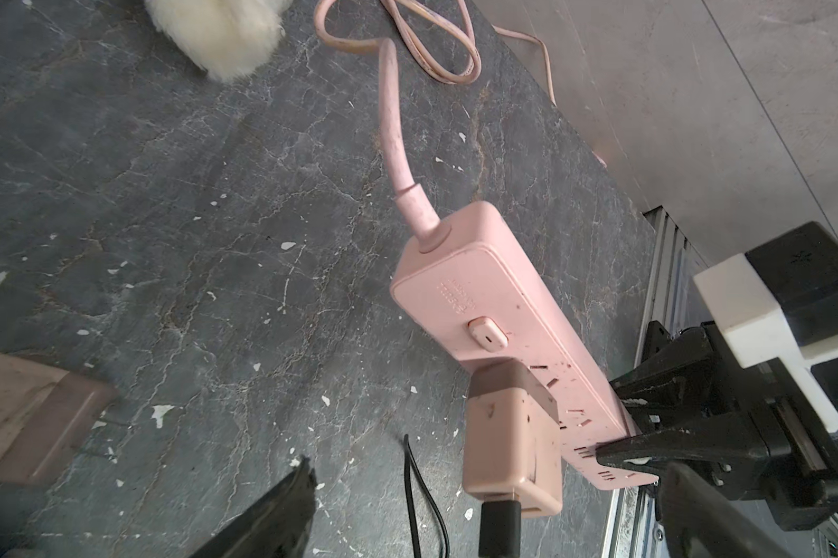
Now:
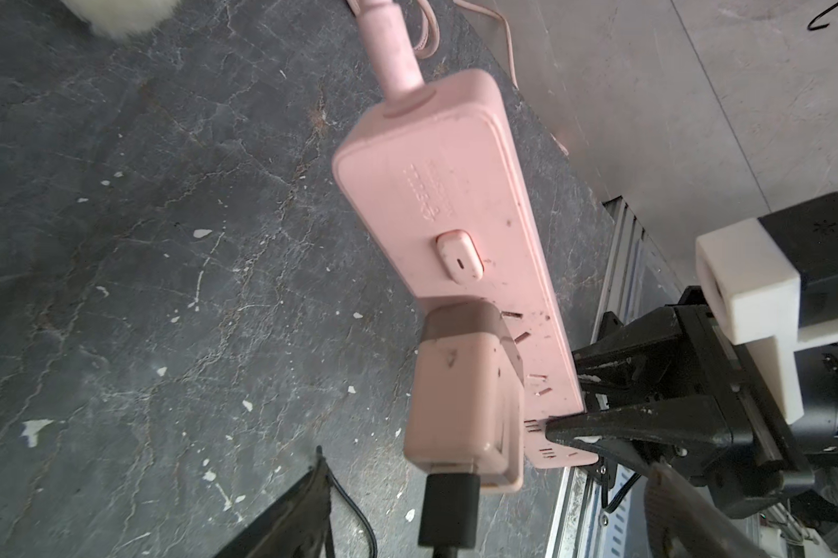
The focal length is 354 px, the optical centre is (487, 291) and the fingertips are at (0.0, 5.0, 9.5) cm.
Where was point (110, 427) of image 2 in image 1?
[217, 415]
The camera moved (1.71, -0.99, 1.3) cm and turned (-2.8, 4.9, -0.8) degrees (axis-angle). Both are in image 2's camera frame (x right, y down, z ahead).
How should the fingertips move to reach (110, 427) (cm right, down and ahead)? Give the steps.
In image 1: (217, 415)
Lens distortion: small
Corrected for the turn = (217, 415) rotated by (2.8, -4.9, 0.8) degrees = (169, 400)
Shift in x = 169 - 110 = 59 px
Pixels from centre = 169 - 487 = -318 px
Depth = (focal length * move right - pixels from centre * move ahead) / shift = (354 * 1.71 - (-318) * 1.3) / 59 = (605.34 - (-413.4)) / 59 = 1018.74 / 59 = 17.3 cm
Right of the camera: about -18.5 cm
Down from the camera: about 6.3 cm
From the fingertips = (right, down, depth) - fingertips = (-18.5, 6.3, 17.3) - (0.0, 5.0, 9.5) = (-18.5, 1.3, 7.8) cm
Between the fingers? no
